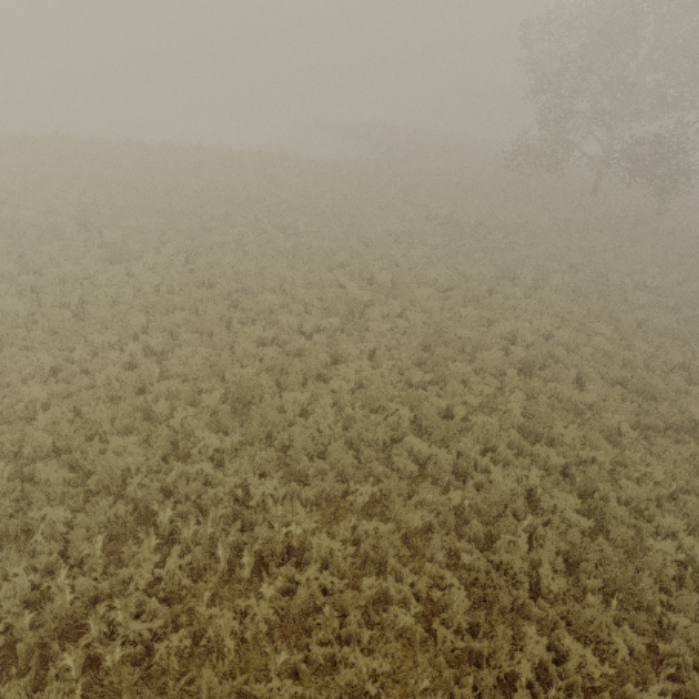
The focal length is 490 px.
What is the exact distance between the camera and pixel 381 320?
14566 millimetres

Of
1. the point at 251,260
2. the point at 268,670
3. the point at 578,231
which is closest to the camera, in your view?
the point at 268,670

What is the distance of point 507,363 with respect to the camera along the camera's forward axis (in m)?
13.4

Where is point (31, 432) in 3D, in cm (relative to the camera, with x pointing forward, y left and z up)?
(884, 556, -141)

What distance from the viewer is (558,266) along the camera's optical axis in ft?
64.8

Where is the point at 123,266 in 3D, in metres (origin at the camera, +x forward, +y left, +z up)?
(14.85, 6.87, 2.58)

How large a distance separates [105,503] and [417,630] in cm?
517

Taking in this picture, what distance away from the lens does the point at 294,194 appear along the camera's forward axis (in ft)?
77.9

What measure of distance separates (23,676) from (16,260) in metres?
12.3

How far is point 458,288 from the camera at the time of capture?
1731cm

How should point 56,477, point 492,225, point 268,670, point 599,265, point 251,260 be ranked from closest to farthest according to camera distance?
point 268,670, point 56,477, point 251,260, point 599,265, point 492,225

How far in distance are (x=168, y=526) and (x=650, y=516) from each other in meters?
8.94

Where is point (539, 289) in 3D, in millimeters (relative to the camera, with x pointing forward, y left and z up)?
(17729, -6954, 2248)

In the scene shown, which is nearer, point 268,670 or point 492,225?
point 268,670

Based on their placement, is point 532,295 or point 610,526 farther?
point 532,295

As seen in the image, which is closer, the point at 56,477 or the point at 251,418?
the point at 56,477

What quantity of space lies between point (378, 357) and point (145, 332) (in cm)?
609

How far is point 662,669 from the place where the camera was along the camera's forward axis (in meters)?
7.51

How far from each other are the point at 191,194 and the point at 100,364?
12.6 meters

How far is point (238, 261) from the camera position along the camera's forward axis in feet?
51.8

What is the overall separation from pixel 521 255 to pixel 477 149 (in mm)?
26371

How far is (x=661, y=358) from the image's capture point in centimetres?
1484
